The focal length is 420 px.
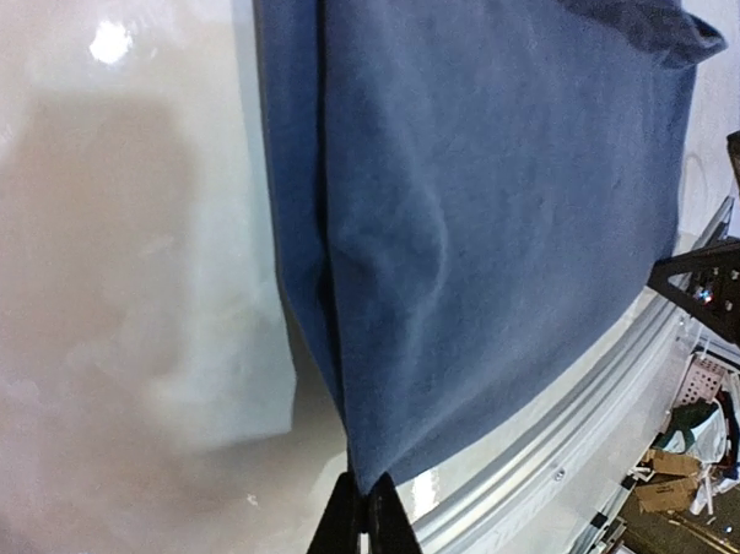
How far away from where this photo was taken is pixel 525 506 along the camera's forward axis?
0.261 meters

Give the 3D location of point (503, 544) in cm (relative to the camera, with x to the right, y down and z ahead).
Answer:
(10.6, 21.1, 27.1)

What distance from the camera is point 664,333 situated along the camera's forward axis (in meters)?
0.365

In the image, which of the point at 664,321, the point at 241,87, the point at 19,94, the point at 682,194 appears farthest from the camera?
the point at 664,321

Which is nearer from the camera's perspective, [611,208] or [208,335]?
[208,335]

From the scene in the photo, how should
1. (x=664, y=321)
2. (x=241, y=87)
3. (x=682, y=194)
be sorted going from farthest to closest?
(x=664, y=321) > (x=682, y=194) > (x=241, y=87)

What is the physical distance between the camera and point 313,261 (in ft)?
0.299

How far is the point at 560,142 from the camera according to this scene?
133 millimetres

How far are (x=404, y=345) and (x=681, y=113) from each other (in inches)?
10.28

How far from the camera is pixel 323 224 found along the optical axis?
0.089m

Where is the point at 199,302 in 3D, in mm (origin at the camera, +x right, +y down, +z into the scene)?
(-35, 5, 81)

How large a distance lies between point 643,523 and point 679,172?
4.894 metres

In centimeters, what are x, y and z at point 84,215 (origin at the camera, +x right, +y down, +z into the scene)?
(-5.1, -1.1, 6.2)

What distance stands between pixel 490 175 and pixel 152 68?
0.091 meters

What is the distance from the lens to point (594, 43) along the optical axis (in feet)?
0.434

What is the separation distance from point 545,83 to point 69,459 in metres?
0.170

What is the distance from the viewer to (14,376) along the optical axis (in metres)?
0.061

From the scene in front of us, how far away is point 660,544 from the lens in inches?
120.20

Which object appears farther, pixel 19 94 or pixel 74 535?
pixel 74 535

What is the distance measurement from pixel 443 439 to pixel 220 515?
8.1 centimetres

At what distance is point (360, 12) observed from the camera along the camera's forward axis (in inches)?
2.84

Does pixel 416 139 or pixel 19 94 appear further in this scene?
pixel 416 139

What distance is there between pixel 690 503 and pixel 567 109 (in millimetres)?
4832
